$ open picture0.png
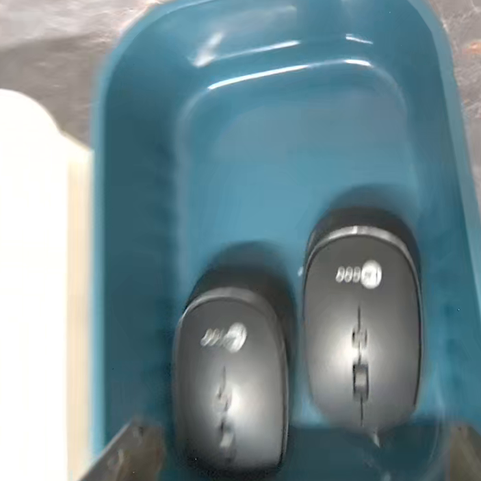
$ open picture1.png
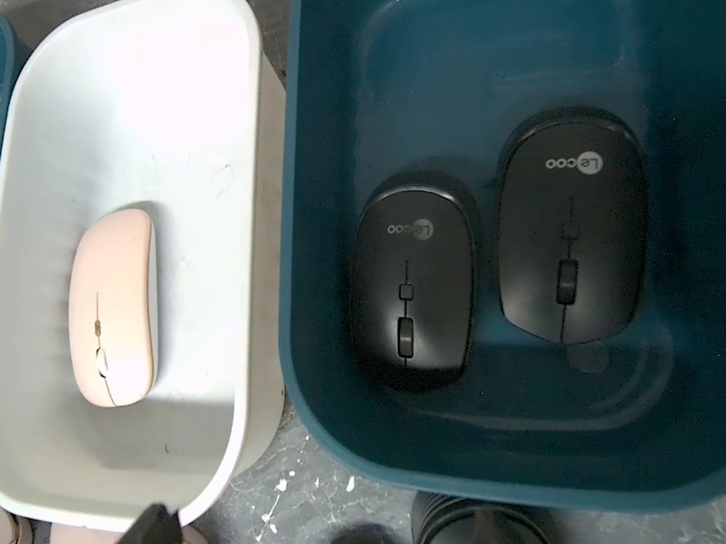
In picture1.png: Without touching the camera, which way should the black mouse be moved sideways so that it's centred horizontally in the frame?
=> Left
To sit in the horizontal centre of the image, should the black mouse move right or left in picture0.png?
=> Left
